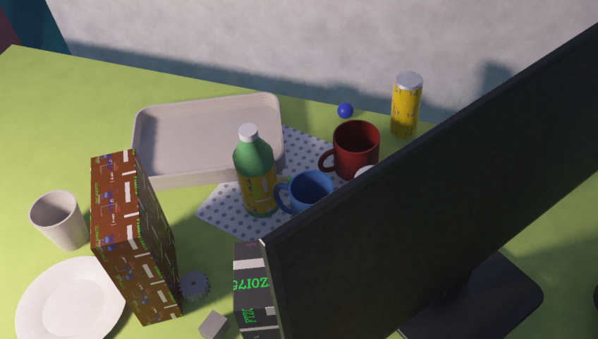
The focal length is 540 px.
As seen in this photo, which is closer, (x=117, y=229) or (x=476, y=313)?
(x=117, y=229)

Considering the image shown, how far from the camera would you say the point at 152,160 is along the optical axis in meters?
1.069

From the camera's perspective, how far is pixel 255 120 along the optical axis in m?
1.122

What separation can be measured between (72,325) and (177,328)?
0.169m

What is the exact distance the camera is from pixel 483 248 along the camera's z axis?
73.9 centimetres

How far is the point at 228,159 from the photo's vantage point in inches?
41.60

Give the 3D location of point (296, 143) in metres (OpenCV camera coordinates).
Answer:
(-0.005, -0.051, 1.076)

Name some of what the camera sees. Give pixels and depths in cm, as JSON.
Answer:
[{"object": "can", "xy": [405, 104], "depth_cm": 99.1}, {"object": "box", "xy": [252, 294], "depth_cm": 68.6}, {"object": "mug", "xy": [353, 142], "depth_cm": 103.7}, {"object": "block", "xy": [214, 326], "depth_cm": 81.1}]

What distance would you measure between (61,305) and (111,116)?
0.441 m

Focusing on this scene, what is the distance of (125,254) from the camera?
0.700 m

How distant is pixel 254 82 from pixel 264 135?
36.6cm

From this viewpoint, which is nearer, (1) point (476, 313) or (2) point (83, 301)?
(1) point (476, 313)

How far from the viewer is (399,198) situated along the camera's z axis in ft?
1.569

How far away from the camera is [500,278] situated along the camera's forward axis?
2.777 ft

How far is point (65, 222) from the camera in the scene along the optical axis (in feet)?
2.896

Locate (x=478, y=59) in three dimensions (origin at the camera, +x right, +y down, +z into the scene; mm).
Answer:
(377, -231, 1139)

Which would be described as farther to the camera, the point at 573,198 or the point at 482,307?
the point at 573,198

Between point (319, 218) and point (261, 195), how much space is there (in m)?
0.510
